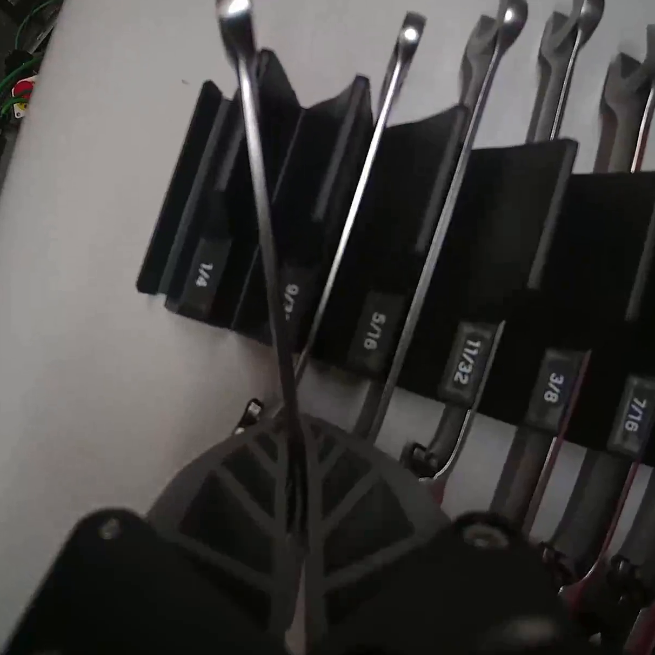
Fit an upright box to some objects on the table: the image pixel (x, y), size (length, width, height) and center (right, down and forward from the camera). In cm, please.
1. black plastic wrench holder: [496, 248]; [5.5, 1.8, 2.9]; [3.2, -1.1, 11.4] cm
2. black plastic wrench holder: [414, 166]; [5.8, 1.6, 2.2]; [1.3, -1.9, 11.8] cm

